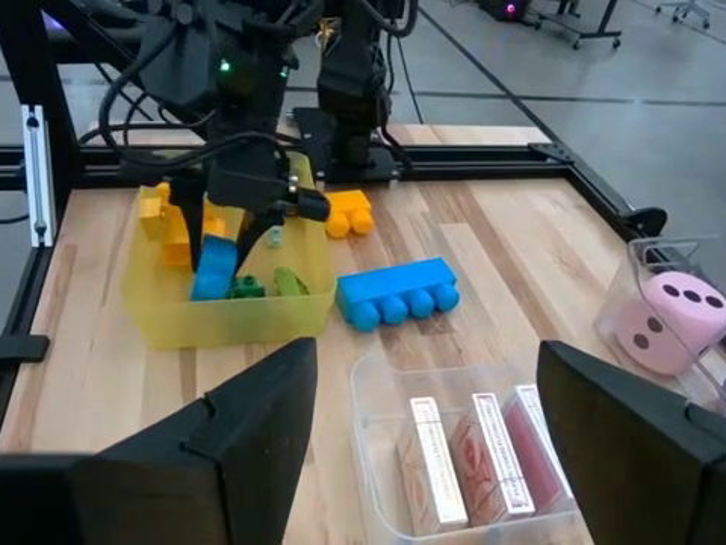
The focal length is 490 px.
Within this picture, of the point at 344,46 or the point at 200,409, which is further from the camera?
the point at 344,46

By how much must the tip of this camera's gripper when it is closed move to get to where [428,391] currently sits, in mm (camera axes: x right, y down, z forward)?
(47, 93, 352)

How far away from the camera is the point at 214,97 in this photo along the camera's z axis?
1.176ft

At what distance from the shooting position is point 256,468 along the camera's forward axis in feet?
0.232

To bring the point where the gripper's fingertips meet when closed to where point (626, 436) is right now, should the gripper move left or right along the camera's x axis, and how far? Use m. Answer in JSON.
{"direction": "right", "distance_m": 0.025}

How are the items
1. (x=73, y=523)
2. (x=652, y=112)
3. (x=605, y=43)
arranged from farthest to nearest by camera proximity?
(x=605, y=43), (x=652, y=112), (x=73, y=523)

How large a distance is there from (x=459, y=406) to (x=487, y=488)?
11.1cm

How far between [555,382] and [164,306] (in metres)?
0.378

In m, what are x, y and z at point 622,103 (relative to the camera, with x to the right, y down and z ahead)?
(1.955, -1.270, 3.616)

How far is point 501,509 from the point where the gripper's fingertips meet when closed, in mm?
267

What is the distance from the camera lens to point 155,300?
504 millimetres

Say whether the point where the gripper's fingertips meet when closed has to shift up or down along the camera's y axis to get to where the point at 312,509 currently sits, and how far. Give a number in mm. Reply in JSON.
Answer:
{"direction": "down", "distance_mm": 159}

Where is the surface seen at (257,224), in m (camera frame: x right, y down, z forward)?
(-0.097, -0.044, 0.460)

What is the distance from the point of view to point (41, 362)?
0.435 metres

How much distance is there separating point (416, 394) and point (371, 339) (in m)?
0.075

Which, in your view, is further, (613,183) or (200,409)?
(613,183)

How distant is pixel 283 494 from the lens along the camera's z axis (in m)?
0.084

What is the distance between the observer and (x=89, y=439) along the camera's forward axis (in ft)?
1.280

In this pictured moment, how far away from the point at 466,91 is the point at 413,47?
804 millimetres

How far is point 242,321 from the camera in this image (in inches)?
17.63

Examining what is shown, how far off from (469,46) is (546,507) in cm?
435.8

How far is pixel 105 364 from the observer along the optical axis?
44.1cm

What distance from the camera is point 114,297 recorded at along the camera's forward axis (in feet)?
1.636

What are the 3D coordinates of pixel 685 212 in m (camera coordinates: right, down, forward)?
(1.730, -0.320, 2.552)

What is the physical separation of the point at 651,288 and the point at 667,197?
102.71 inches

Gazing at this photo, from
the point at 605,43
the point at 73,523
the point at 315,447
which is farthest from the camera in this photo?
the point at 605,43
